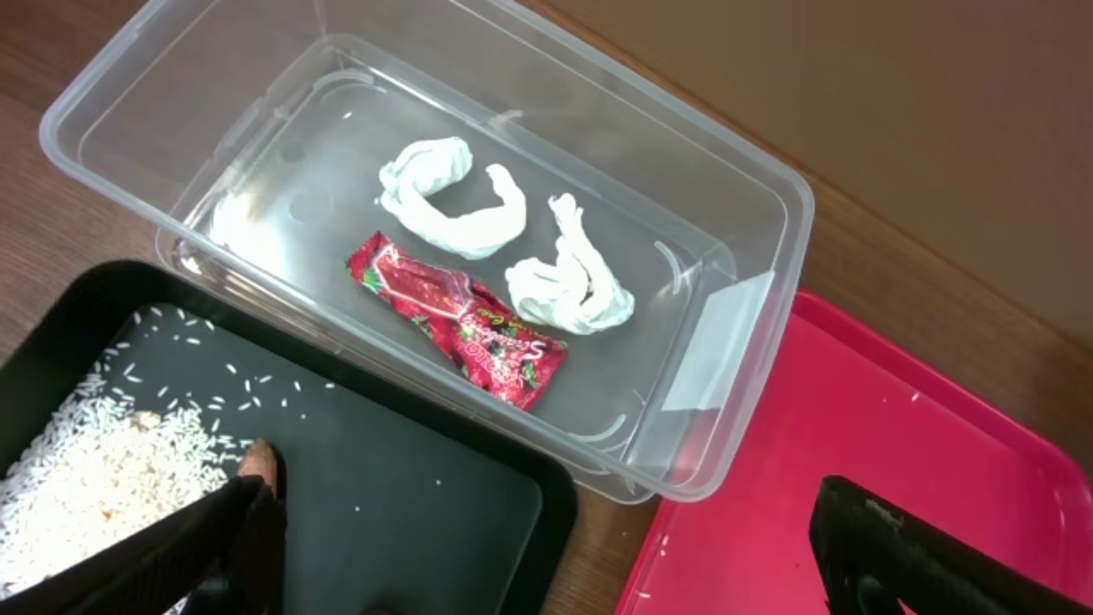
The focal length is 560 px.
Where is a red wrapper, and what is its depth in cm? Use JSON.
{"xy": [458, 320], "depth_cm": 32.2}
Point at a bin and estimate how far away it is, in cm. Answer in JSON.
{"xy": [752, 190], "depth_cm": 31.3}
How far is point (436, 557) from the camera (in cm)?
30.0
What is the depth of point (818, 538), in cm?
9.4
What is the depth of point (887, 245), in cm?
43.3
